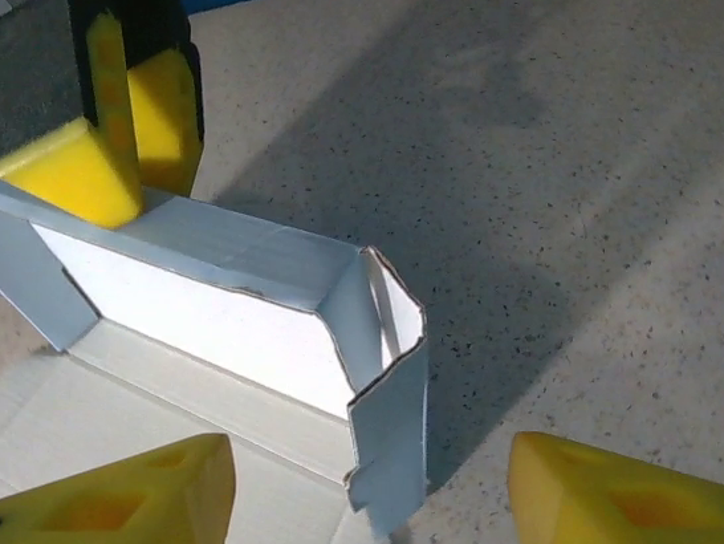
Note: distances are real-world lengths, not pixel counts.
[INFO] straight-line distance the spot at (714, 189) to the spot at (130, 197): 32.7 cm
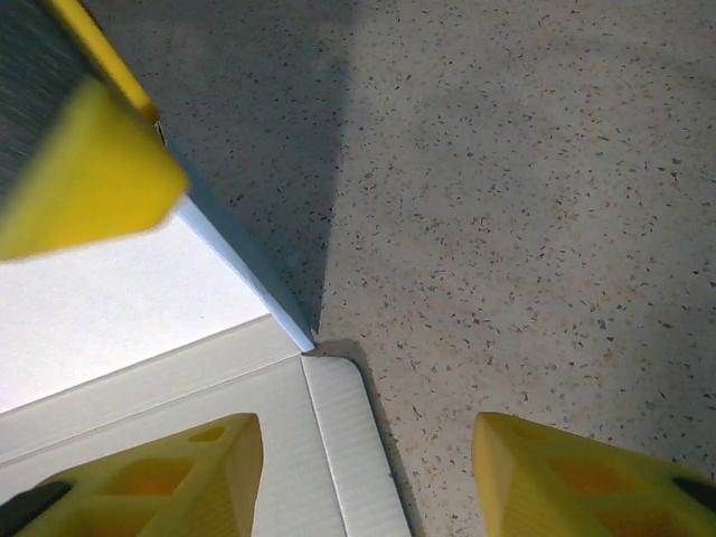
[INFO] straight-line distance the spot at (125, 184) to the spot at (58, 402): 23.6 cm
